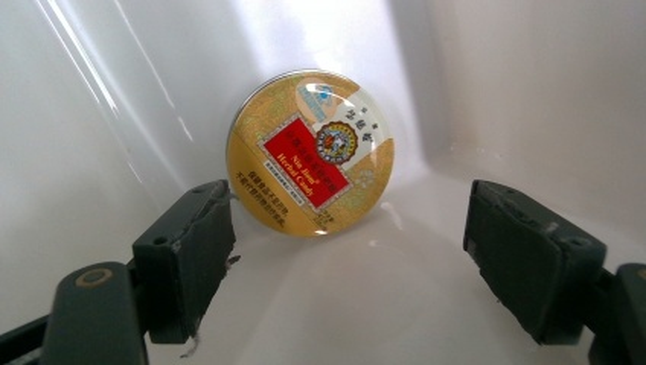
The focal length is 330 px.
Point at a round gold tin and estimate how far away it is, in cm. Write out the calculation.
Location: (310, 152)
Opposite edges: (250, 212), (366, 96)
Size in the image = sqrt((366 - 250)^2 + (212 - 96)^2) = 164 px
True size ≈ 6.7 cm
Distance from the camera = focal length * true size / size in the image = 330 * 6.7 / 164 = 13.5 cm
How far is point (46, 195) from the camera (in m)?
0.14
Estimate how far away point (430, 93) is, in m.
0.16
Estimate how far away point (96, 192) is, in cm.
14.6
